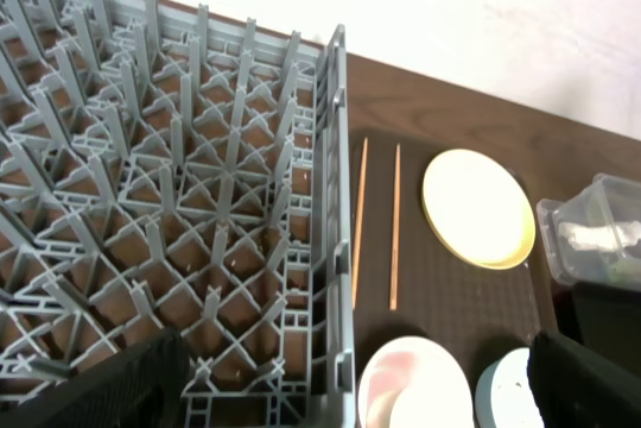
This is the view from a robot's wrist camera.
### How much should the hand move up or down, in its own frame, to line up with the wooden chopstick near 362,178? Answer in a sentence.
For the arm to point straight at the wooden chopstick near 362,178, its up/down shift in the tool frame is 10.9 cm down.

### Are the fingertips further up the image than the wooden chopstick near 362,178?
No.

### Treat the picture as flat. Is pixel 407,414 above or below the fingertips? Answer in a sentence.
In the picture, pixel 407,414 is below the fingertips.

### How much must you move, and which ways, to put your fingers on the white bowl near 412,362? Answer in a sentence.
The move is 6.2 cm right, 24.2 cm down and 22.1 cm forward.

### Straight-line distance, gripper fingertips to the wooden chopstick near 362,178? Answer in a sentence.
It's 41.9 cm.

